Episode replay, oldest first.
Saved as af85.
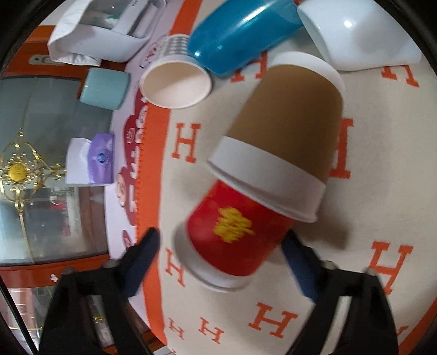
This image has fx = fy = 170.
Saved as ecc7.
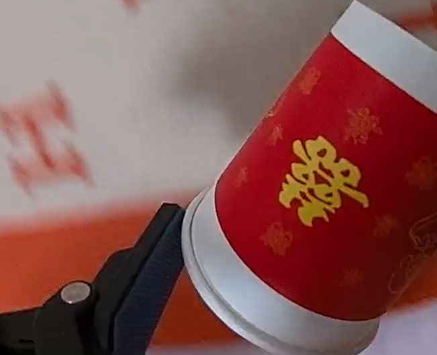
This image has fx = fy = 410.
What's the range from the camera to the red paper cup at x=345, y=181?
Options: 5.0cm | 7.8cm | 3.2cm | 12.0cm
7.8cm
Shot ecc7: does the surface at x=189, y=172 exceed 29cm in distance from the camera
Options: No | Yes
No
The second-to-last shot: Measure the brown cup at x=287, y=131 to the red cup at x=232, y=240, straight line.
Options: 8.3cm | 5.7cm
5.7cm
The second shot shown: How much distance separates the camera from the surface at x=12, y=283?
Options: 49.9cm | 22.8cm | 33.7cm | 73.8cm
22.8cm
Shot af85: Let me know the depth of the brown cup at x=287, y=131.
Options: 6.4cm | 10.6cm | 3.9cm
6.4cm
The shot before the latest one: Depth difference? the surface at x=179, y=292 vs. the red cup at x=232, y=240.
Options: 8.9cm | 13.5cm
13.5cm
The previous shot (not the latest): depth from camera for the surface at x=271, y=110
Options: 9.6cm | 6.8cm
6.8cm
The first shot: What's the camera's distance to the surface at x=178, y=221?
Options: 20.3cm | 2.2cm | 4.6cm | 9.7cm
20.3cm
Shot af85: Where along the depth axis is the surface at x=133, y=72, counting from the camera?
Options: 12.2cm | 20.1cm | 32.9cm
32.9cm
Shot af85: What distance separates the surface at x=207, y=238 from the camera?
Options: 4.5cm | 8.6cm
8.6cm
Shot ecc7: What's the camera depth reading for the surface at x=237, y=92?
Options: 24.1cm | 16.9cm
16.9cm
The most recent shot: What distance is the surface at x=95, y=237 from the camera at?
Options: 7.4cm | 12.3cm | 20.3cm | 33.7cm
20.3cm
